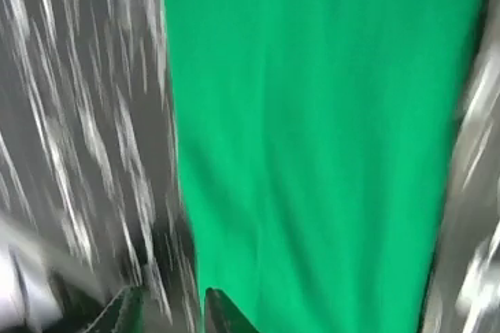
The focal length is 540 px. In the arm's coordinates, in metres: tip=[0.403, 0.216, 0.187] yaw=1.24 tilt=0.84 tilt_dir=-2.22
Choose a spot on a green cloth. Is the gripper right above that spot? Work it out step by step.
Green cloth: at (323, 7)
Where the gripper would land: (452, 107)
Offset right in the picture ≈ -0.070 m
Offset up in the picture ≈ 0.034 m
Picture right, in the arm's axes = (cos(yaw), sin(yaw)) = (cos(1.24), sin(1.24)) = (0.325, 0.946)
Picture up, in the arm's axes = (-sin(yaw), cos(yaw)) = (-0.946, 0.325)
Move = offset right · picture right + offset up · picture up = -0.070 · (0.325, 0.946) + 0.034 · (-0.946, 0.325) = (-0.055, -0.055) m
Goal = tip + move = (0.403, 0.216) + (-0.055, -0.055) = (0.348, 0.161) m
Distance to move = √((-0.055)² + (-0.055)²) = 0.078 m
Lined up (within 0.02 m)? 0.078 ≥ 0.02, so no
